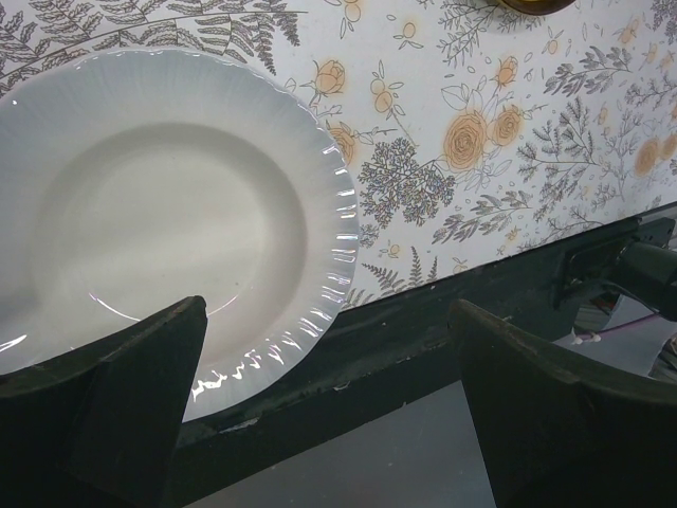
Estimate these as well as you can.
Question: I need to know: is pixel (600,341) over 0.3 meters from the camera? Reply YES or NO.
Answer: YES

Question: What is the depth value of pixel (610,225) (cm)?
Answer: About 44.1 centimeters from the camera.

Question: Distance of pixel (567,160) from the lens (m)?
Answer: Depth: 0.358 meters.

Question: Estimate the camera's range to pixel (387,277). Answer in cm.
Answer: Estimated at 30.6 centimeters.

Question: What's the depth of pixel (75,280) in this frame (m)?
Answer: Roughly 0.204 meters.

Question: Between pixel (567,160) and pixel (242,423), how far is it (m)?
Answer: Straight line: 0.342 meters.

